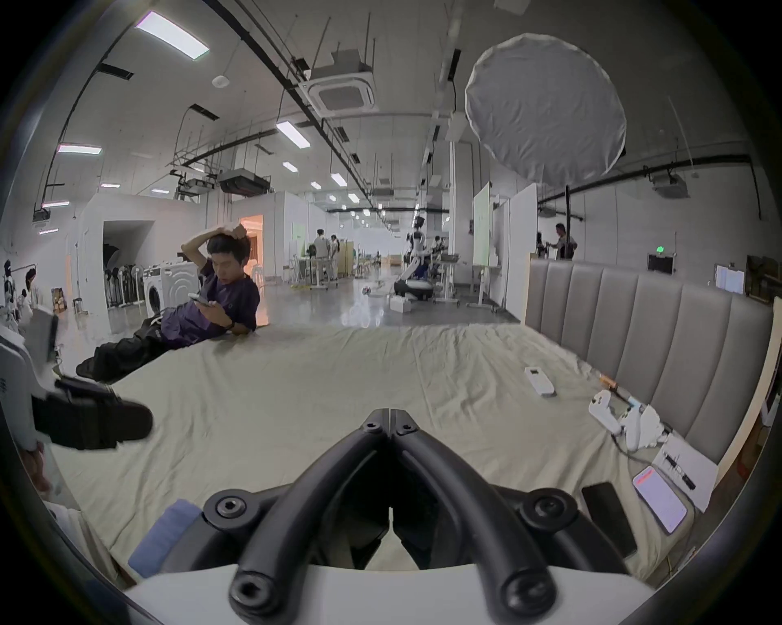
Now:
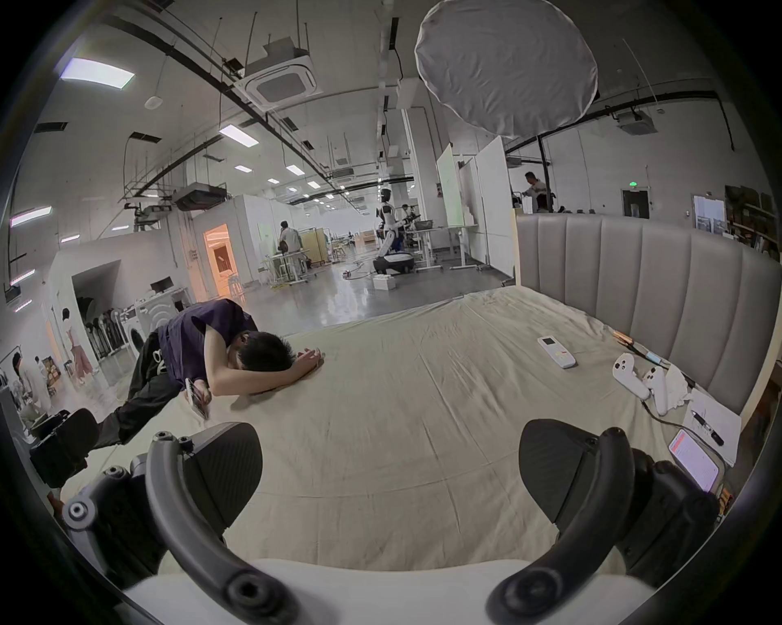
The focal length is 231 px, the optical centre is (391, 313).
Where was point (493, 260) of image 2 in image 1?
[509, 304]
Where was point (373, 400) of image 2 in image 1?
[364, 387]
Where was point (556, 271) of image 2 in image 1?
[557, 314]
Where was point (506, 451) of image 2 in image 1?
[469, 448]
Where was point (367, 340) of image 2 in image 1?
[372, 342]
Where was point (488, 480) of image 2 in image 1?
hidden
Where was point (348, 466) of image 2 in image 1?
[327, 430]
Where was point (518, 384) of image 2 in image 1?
[496, 400]
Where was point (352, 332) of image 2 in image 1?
[359, 333]
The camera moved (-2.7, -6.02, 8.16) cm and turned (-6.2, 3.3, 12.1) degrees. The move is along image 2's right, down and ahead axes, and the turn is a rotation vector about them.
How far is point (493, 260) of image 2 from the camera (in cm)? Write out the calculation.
In image 1: (509, 304)
Lens distortion: too large to triangulate
Depth by eye ≈ 319.0 cm
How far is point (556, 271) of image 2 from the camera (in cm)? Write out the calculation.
In image 1: (557, 314)
Lens distortion: too large to triangulate
Depth by eye ≈ 76.0 cm
